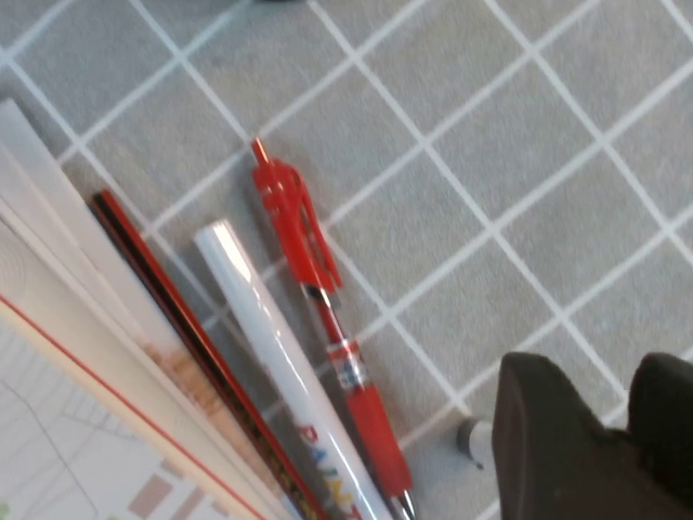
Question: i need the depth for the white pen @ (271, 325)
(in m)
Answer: The estimated depth of the white pen @ (271, 325) from the camera is 0.225 meters.

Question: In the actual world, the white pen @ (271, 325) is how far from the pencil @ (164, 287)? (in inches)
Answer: The actual distance between the white pen @ (271, 325) and the pencil @ (164, 287) is close to 1.6 inches.

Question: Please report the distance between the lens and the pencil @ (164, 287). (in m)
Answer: The pencil @ (164, 287) sits 0.233 meters from the camera.

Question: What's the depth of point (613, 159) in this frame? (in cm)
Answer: Looking through the camera, point (613, 159) is about 23.0 centimeters away.

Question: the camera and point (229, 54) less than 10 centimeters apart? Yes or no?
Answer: No.

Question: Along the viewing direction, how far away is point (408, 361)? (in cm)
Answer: Seen from the camera, point (408, 361) lies at a depth of 23.6 centimeters.

